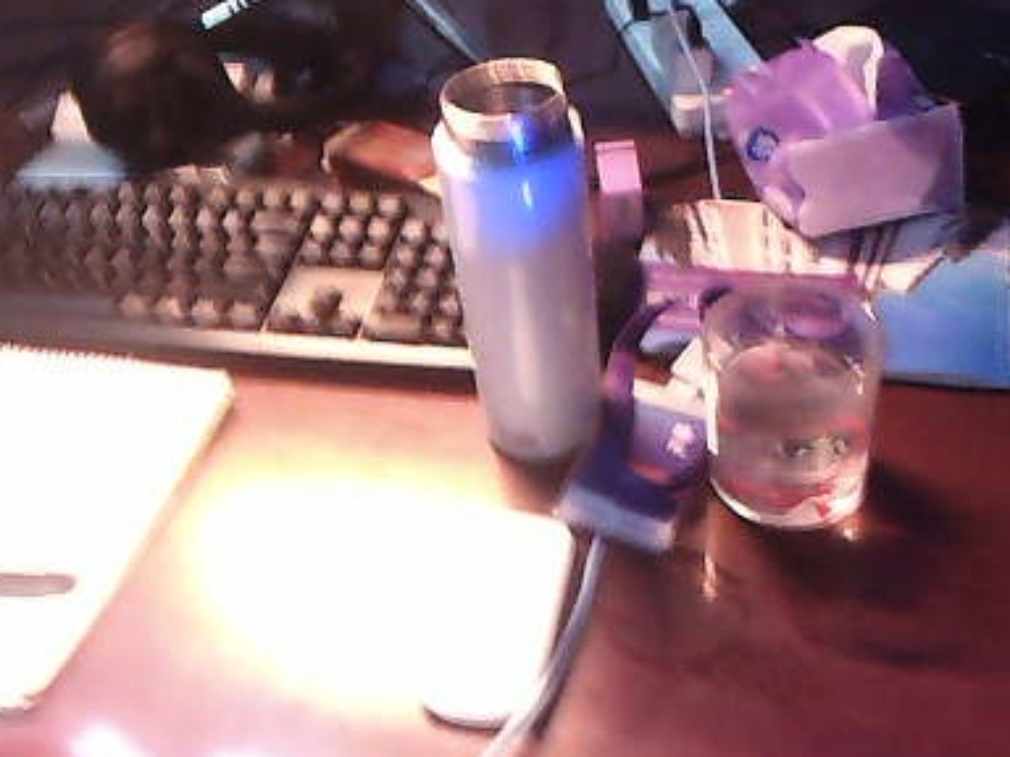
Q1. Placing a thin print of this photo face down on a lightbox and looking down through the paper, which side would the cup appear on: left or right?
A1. Left

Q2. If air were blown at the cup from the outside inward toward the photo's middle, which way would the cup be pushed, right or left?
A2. Left

